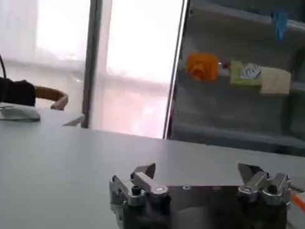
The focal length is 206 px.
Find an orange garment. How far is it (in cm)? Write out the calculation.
Position in the image: (201, 64)
Opposite edges: (185, 66), (218, 66)
Size in the image = 218 - 185 = 33 px
Real size ~ 18.7 cm
Depth = focal length * real size / size in the image = 206 * 18.7 / 33 = 116.7 cm
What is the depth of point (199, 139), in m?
1.583
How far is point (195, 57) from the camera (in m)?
1.148
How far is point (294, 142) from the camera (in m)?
1.286
